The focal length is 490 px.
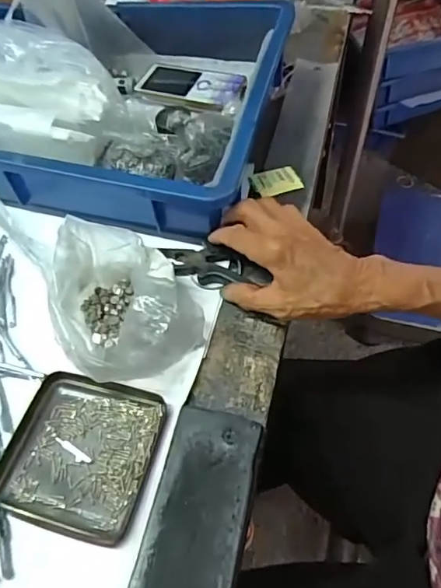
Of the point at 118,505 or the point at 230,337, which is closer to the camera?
the point at 118,505

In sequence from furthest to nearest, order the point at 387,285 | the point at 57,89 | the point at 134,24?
the point at 134,24 > the point at 57,89 > the point at 387,285

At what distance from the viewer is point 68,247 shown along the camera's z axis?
0.37m

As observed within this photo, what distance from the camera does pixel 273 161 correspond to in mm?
496

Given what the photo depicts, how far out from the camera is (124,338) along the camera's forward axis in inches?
14.11

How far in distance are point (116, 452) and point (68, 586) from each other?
8.0cm

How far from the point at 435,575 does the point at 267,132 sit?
456 millimetres

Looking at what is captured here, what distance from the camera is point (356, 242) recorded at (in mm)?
1548

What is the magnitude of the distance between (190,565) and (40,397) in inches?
6.16

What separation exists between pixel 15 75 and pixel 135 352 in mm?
290

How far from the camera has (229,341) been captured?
1.245 feet

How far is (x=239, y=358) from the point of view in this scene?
1.215 feet

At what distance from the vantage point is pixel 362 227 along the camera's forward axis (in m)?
1.56

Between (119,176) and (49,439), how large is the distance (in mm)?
208

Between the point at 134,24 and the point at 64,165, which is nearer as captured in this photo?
the point at 64,165

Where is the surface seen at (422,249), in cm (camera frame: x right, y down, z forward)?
(48.1, -10.9, 119.3)

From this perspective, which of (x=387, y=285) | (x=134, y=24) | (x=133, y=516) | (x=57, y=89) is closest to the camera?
(x=133, y=516)

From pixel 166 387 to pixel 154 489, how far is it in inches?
2.89

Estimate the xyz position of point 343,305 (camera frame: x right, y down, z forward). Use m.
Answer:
(0.086, 0.007, 0.351)

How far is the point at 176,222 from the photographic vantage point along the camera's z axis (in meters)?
0.46

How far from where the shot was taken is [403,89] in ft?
3.85

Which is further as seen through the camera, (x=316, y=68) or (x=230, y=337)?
(x=316, y=68)

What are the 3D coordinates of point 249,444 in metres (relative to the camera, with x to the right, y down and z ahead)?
(0.018, 0.097, 0.319)
